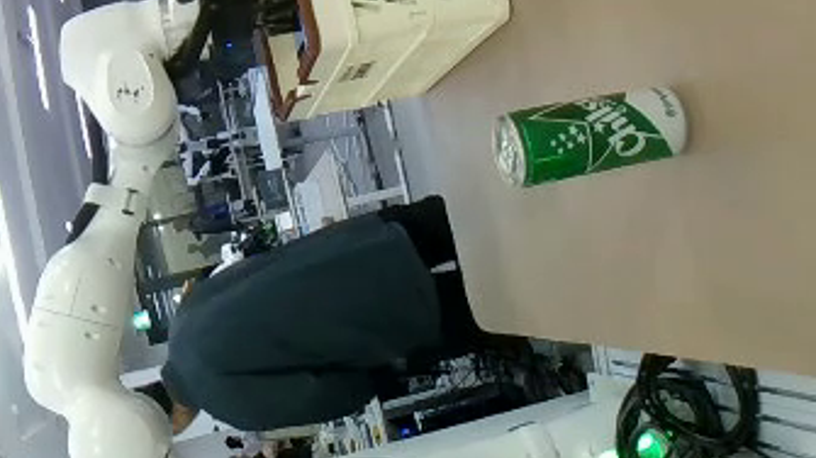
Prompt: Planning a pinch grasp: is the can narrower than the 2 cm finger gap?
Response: no

